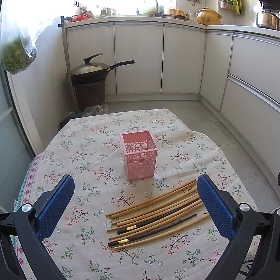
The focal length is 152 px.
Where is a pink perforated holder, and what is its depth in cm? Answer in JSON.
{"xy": [139, 154], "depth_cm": 32.6}
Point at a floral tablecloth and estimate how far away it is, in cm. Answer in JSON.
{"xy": [87, 150], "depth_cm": 46.6}
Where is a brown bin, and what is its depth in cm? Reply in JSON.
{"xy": [90, 95], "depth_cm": 103.4}
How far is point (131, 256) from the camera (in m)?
0.22
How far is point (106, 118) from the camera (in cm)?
61.0
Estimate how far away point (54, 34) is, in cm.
75.4
